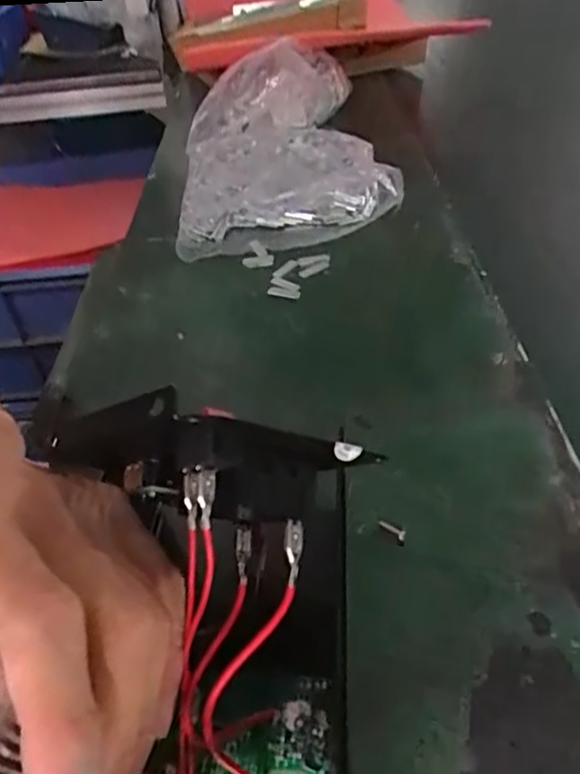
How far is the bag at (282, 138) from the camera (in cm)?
55.8
